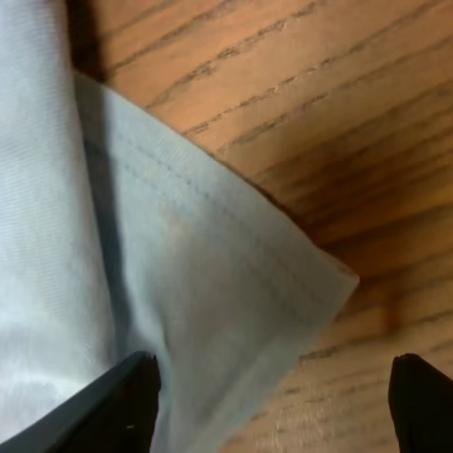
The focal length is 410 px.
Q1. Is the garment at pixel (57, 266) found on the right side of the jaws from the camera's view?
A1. Nope

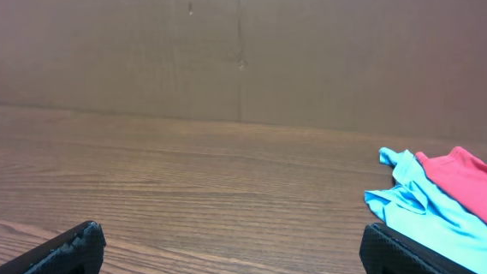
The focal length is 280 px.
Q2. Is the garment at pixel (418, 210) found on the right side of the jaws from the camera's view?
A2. Yep

